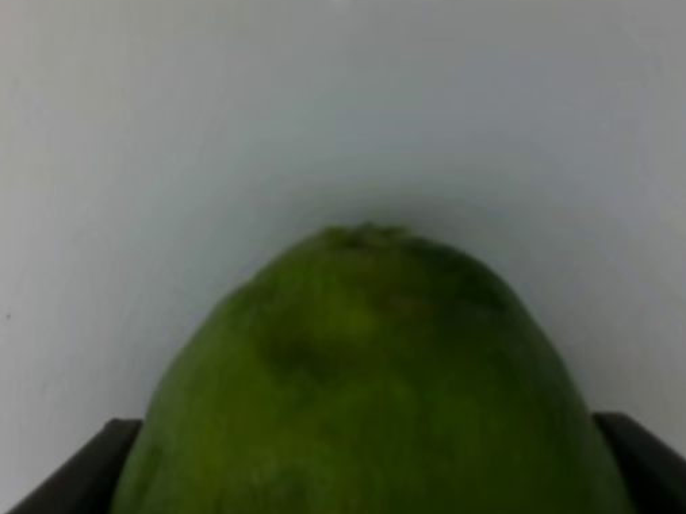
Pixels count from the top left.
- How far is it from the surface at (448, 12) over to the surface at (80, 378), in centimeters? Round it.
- Approximately 9 cm.
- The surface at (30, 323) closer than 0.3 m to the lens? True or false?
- true
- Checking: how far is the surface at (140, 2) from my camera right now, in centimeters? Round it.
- 14 cm, roughly.
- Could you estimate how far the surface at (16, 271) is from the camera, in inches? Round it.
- Maybe 5 in.
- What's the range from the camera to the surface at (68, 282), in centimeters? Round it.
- It's roughly 14 cm from the lens.
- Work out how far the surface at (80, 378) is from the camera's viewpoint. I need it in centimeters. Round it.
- Somewhere near 14 cm.
